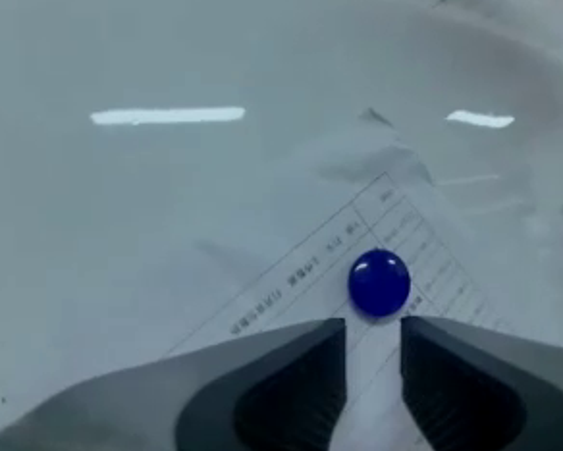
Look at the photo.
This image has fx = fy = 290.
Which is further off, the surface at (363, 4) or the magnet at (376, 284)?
surface at (363, 4)
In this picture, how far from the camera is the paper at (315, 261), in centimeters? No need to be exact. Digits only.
12
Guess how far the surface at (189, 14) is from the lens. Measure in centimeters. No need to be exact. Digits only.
13
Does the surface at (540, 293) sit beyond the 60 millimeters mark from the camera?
Yep.
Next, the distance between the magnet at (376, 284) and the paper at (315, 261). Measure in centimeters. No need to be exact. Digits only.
3
